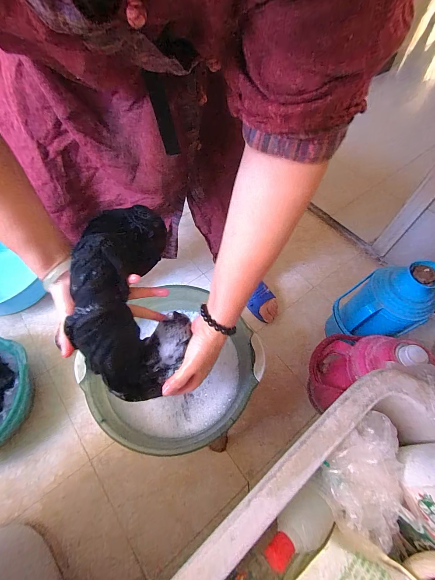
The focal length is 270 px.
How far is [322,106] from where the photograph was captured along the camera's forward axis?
202 mm

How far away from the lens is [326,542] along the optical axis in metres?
0.318

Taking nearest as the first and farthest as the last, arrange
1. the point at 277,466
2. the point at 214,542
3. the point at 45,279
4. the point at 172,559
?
the point at 214,542, the point at 277,466, the point at 45,279, the point at 172,559

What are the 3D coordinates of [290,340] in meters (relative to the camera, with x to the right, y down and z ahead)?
(0.246, 0.168, 0.911)

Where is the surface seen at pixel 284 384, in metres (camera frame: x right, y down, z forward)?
(0.207, 0.294, 0.843)

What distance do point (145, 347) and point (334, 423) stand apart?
0.896ft

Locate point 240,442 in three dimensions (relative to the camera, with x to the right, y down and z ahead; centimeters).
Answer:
(6.6, 42.9, 76.5)

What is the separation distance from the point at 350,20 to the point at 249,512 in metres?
0.424

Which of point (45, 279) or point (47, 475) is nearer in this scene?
point (45, 279)

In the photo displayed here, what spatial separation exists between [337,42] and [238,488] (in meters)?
0.852

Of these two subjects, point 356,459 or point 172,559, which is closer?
point 356,459

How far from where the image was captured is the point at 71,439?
29.74 inches

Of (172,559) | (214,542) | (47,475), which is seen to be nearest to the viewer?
(214,542)

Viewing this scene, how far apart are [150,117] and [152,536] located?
2.949 ft

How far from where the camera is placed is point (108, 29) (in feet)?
0.554

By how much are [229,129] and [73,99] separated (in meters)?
0.260

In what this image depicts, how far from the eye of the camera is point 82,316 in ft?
1.062

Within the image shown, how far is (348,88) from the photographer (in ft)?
0.645

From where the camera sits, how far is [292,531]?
0.330m

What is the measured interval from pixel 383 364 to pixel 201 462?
532mm

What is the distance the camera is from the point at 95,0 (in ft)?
0.515

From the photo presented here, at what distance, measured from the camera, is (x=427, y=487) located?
0.311 metres

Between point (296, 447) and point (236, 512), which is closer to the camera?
point (236, 512)
